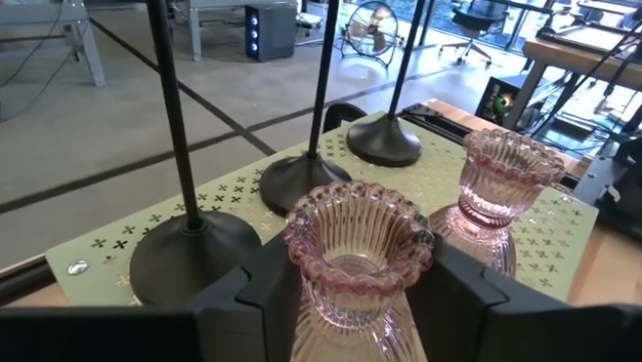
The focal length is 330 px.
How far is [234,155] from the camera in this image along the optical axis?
213.5 centimetres

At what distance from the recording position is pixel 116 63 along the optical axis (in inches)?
124.86

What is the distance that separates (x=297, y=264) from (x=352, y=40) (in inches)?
187.25

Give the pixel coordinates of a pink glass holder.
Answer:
[358, 265]

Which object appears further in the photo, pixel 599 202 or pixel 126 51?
pixel 126 51

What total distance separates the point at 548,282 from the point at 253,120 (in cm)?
249.0

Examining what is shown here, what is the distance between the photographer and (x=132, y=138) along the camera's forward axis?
7.048 feet

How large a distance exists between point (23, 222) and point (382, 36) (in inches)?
161.09

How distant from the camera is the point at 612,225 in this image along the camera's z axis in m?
0.48

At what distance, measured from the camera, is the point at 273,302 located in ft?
0.21

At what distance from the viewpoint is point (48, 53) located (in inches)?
115.69

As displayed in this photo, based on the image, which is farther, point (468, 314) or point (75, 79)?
point (75, 79)

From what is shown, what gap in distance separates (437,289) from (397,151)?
233mm

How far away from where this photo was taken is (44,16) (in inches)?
92.94

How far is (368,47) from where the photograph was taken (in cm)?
432.9

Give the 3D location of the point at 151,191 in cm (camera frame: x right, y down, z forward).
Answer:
(-90.4, 5.5, 176.1)

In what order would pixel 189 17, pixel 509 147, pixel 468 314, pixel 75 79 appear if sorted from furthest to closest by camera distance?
pixel 189 17 > pixel 75 79 > pixel 509 147 > pixel 468 314

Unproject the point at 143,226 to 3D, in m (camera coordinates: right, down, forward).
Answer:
(-0.112, 0.028, 0.208)
